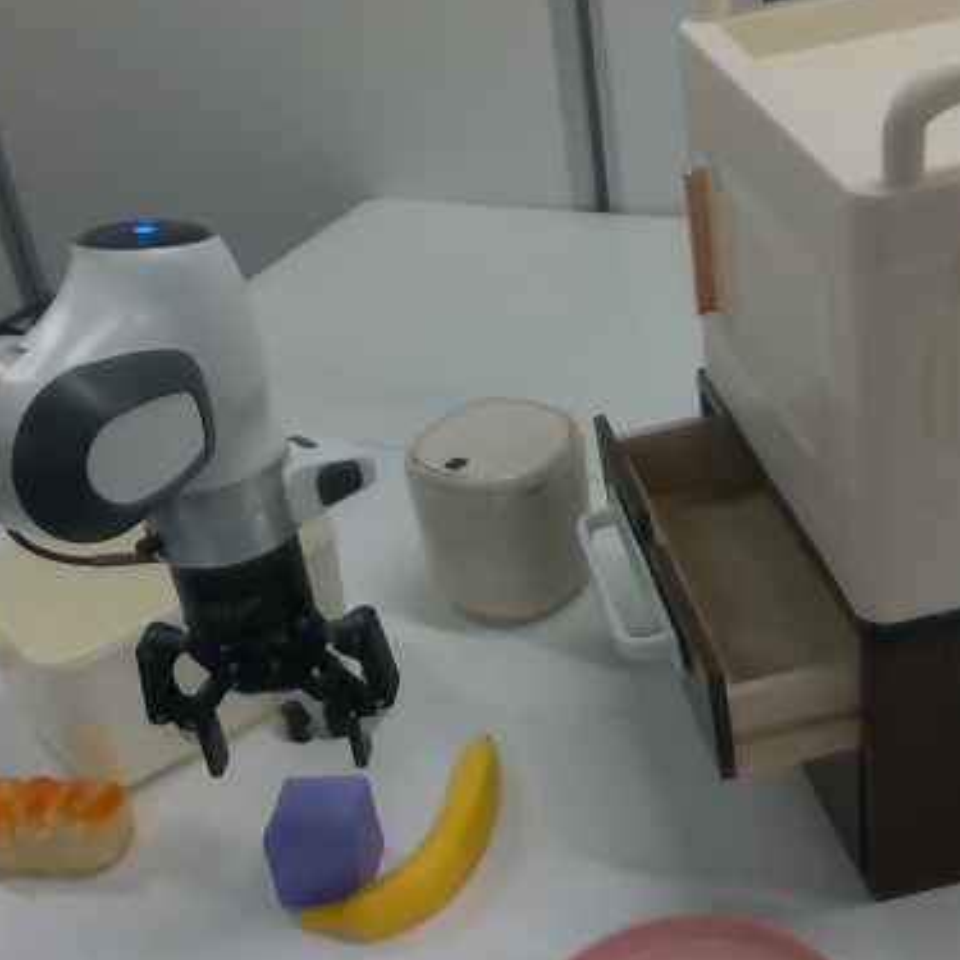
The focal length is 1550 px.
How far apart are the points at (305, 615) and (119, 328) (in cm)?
21.5
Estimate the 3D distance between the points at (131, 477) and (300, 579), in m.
0.163
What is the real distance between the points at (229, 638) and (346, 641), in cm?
7.1
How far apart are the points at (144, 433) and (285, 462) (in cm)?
11.8
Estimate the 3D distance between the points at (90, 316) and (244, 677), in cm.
25.8
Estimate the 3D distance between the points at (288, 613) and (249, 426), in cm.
11.7
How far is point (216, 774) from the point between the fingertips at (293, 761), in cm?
4.7
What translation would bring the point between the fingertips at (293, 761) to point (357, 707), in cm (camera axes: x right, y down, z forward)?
4.5, -3.7, -4.1
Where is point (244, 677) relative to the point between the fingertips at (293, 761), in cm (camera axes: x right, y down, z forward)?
-2.1, -5.6, -4.7
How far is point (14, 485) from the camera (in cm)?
71.6
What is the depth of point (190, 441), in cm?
76.4
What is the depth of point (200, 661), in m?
0.913
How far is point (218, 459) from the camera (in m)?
0.810
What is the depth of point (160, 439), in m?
0.747
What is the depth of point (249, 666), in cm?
91.2
